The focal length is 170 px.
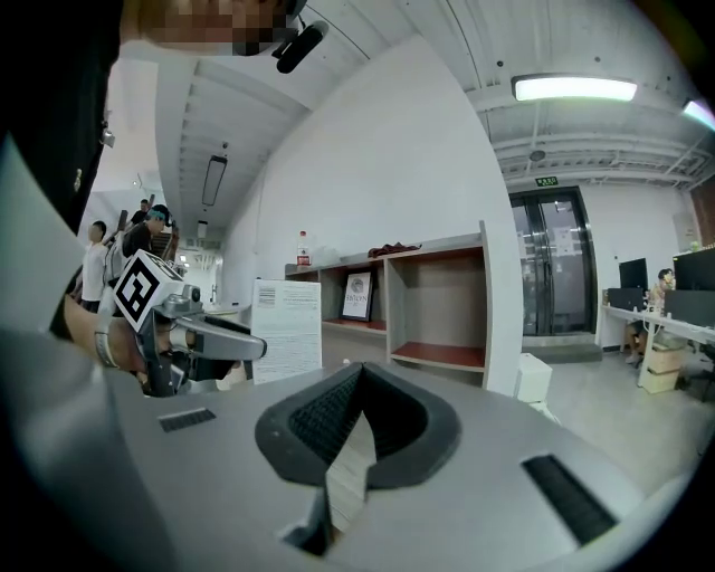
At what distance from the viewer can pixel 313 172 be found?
100.6 centimetres

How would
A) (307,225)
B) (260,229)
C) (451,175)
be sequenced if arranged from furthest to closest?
(260,229) → (307,225) → (451,175)

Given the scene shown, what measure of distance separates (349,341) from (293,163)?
148.1cm

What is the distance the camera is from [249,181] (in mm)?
2204

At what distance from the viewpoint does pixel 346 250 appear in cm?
77.5

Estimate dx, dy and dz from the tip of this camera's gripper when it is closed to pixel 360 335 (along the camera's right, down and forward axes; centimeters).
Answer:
(0.9, 17.9, 60.3)

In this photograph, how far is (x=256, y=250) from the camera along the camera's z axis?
1654mm

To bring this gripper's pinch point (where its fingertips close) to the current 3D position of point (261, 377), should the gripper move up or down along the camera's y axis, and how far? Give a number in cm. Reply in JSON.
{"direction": "down", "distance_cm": 6.0}

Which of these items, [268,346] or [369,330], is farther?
[369,330]

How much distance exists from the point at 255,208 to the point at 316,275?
1722 millimetres

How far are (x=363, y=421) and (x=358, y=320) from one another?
0.378 metres

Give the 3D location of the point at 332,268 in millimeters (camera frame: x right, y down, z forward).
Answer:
(-107, -53, 652)

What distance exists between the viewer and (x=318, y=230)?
3.029 ft

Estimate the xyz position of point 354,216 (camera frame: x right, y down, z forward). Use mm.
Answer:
(-23, -306, 750)

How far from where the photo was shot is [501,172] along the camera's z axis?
372 mm

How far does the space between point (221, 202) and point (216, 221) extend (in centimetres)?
97.2

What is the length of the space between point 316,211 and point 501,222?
0.902 meters

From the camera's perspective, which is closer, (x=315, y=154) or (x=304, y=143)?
(x=315, y=154)

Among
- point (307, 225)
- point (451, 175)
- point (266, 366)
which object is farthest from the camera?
point (307, 225)

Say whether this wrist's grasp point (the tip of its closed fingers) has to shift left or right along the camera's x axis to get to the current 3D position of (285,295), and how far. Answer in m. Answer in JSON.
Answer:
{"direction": "left", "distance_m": 0.086}

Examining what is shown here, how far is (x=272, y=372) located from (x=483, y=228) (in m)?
0.472

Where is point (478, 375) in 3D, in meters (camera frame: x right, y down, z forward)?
(0.360, 0.284, 0.409)

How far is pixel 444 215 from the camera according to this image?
0.497 metres

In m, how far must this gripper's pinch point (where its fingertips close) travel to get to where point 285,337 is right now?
0.120

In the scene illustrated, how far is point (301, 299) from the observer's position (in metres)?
0.208

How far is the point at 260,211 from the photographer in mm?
1662
